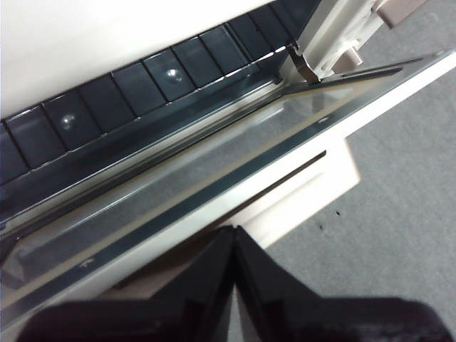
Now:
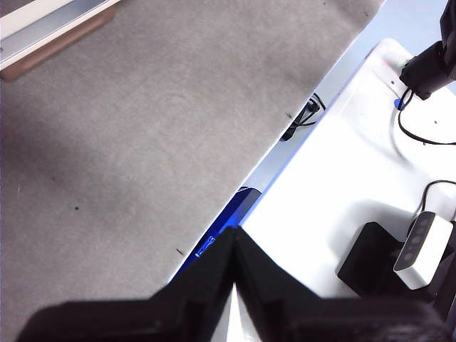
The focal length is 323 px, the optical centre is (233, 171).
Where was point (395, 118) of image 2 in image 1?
out of view
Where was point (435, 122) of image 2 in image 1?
out of view
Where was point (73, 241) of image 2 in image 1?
out of view
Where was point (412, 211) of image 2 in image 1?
out of view
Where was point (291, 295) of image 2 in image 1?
on the gripper
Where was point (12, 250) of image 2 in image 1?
out of view
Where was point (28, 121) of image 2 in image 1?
out of view
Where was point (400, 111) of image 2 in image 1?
out of view
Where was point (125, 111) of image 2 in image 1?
out of view
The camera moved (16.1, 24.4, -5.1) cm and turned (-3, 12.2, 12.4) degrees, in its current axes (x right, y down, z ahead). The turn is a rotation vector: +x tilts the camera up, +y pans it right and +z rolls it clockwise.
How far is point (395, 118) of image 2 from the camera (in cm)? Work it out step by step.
Same point in image 1: out of view, so can't triangulate
Estimated depth: about 48.5 cm
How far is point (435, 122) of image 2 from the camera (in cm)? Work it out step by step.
Same point in image 1: out of view, so can't triangulate
Estimated depth: about 51.1 cm
